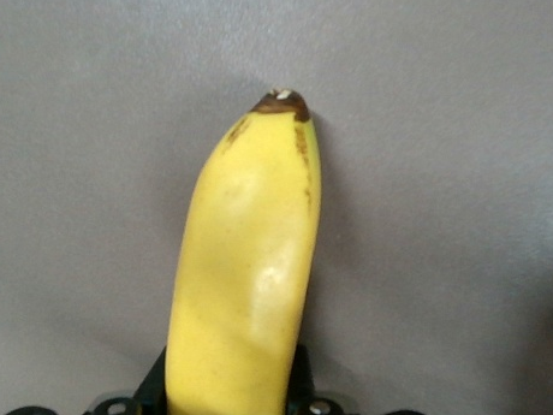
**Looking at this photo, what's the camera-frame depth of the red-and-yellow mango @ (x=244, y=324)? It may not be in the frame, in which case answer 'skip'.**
skip

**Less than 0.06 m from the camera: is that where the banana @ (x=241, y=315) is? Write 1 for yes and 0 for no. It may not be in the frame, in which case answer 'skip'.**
0

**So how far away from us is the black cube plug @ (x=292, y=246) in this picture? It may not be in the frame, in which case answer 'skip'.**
skip

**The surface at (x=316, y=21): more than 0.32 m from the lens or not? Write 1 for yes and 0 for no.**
0

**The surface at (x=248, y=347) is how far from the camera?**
0.120 m.

